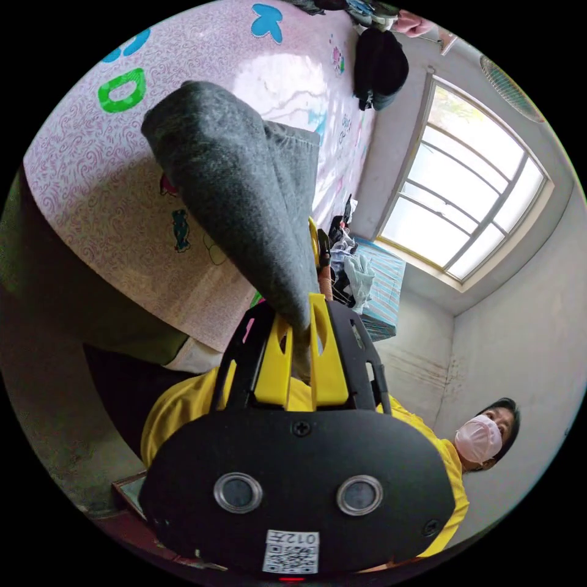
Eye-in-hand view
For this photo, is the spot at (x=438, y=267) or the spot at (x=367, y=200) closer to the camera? spot at (x=367, y=200)
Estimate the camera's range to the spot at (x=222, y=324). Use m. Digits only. 0.28
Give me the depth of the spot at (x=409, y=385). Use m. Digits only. 2.10
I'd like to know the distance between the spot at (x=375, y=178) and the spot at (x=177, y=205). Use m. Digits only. 2.26
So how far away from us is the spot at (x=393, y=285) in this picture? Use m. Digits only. 1.96
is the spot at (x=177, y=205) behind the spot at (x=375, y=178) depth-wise nope
